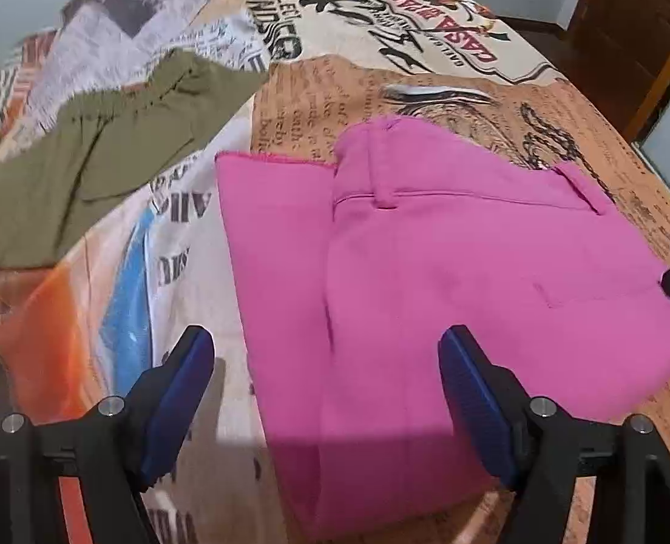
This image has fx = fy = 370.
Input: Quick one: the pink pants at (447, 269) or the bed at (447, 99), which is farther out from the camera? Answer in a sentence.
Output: The bed is further.
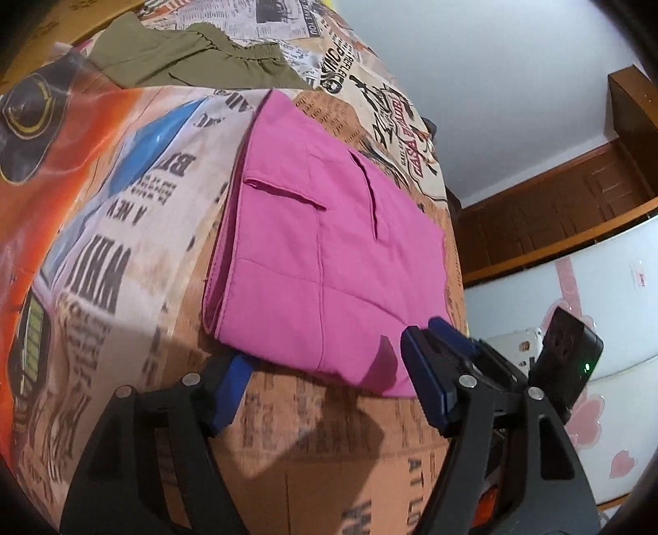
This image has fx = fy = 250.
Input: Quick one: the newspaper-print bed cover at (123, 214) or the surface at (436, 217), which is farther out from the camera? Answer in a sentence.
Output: The surface at (436, 217) is further.
